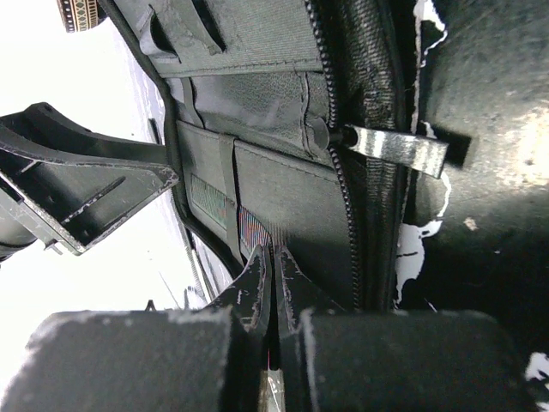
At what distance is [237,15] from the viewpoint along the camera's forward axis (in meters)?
0.117

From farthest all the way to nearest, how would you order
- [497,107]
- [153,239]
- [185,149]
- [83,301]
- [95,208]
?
1. [83,301]
2. [153,239]
3. [185,149]
4. [95,208]
5. [497,107]

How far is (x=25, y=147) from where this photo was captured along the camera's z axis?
0.202 m

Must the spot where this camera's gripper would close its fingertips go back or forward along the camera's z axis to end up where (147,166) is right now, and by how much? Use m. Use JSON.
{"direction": "forward", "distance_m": 0.077}

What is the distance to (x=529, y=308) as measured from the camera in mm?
72

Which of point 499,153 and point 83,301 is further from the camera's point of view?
point 83,301

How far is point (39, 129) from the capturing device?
0.256 meters

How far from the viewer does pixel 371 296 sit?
0.110 metres

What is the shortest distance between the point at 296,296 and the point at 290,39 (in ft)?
0.248

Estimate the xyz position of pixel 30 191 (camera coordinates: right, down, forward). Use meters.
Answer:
(-0.155, -0.011, 0.207)

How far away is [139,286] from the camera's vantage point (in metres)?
0.809

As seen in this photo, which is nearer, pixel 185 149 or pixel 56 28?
pixel 185 149

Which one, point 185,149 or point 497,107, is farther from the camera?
point 185,149

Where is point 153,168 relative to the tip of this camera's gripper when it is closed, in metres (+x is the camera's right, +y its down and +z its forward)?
(-0.082, -0.047, 0.079)

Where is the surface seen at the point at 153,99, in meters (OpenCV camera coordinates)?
(-0.127, -0.113, 0.343)

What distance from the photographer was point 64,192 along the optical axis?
0.220 meters

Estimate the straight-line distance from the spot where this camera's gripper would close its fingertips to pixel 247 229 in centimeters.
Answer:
4.3

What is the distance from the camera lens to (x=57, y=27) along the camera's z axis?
0.603 m

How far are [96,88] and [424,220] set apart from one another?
0.732 metres

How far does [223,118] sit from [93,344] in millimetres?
158

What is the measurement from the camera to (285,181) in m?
0.139

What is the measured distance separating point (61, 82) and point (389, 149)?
73.0 cm

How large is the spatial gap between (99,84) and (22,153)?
0.544 metres

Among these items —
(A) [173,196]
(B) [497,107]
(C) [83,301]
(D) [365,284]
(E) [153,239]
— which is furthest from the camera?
(C) [83,301]

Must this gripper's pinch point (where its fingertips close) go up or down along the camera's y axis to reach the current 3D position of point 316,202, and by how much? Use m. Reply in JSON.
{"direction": "up", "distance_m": 0.022}

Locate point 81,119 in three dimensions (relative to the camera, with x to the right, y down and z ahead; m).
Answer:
(-0.387, -0.178, 0.658)

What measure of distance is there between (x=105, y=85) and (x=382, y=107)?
72.0 centimetres
